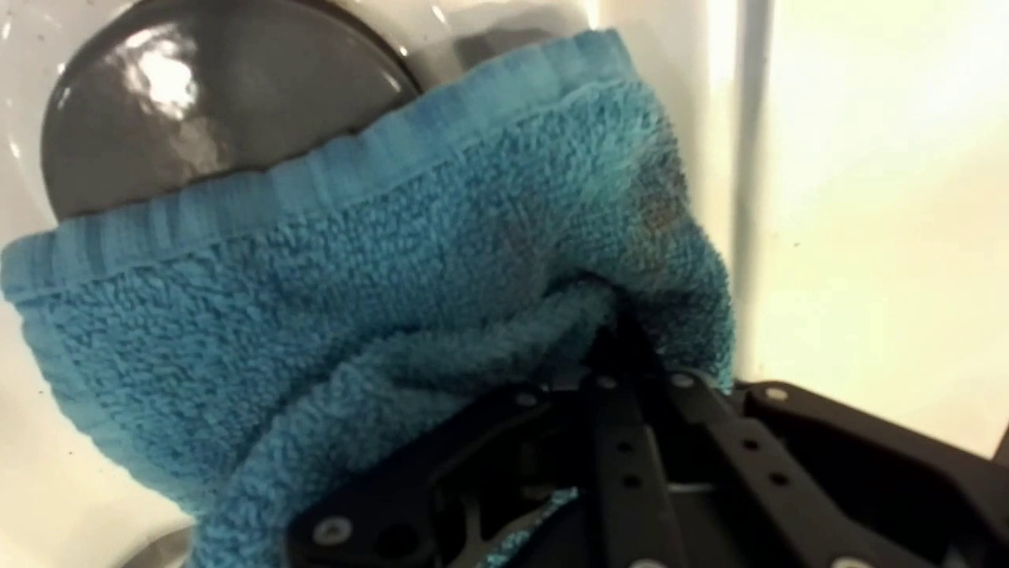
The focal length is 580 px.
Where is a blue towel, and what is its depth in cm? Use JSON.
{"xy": [274, 314], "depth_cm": 12.0}
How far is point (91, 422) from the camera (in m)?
0.12
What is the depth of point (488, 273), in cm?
12.4
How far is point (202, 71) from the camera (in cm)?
10.8
